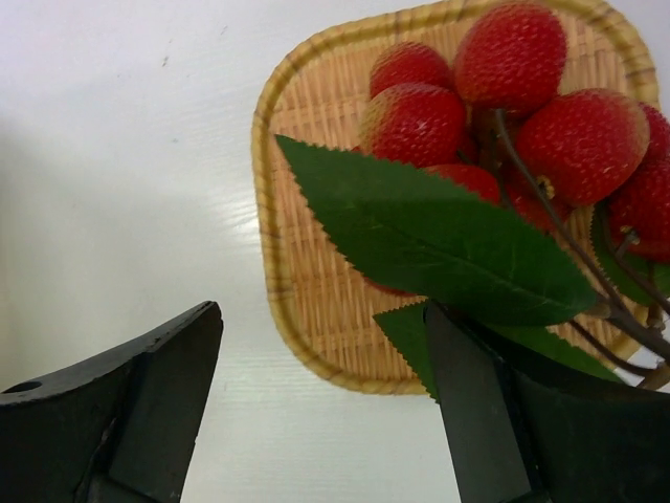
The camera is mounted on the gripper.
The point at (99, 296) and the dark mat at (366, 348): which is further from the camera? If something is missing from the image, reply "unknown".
unknown

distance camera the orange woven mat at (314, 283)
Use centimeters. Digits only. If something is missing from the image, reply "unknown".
23.5

